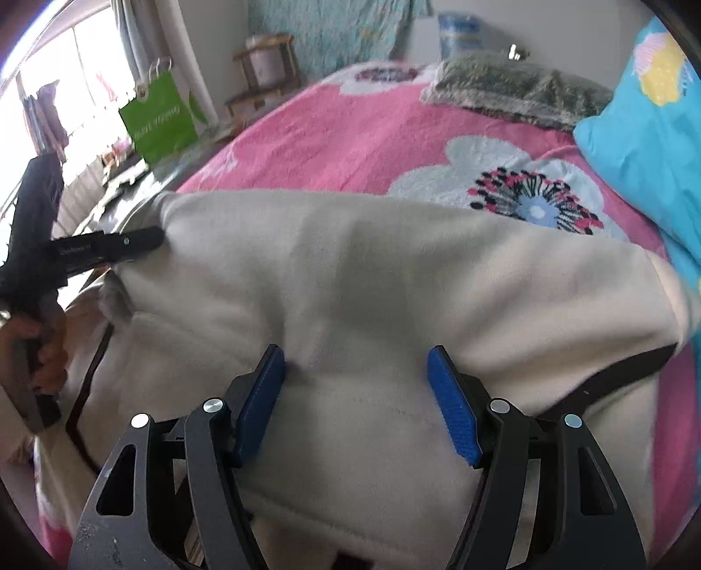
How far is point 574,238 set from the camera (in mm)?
117

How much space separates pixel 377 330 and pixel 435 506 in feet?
0.271

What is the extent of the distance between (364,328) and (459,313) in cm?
4.5

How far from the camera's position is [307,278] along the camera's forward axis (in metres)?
0.138

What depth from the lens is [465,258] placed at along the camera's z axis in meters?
0.129

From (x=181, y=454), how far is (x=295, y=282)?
0.325ft

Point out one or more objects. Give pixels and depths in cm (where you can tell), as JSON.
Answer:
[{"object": "pillow", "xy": [635, 145]}, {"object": "garment", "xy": [351, 272], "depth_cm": 13.5}]

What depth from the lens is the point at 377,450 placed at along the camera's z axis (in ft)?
0.305

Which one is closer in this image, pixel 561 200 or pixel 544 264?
pixel 544 264

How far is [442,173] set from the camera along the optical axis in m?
0.198

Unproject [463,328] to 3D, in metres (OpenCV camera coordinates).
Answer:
(0.049, 0.017, 0.114)

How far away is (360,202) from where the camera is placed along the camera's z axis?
15.7 cm

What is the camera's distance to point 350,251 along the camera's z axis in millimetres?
139

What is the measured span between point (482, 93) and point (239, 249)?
1.153 feet

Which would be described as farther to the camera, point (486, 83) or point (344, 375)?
point (486, 83)

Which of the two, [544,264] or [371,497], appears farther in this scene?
[544,264]

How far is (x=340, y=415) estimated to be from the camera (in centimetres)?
10.3

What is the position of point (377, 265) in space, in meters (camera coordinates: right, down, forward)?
(0.012, -0.012, 0.135)
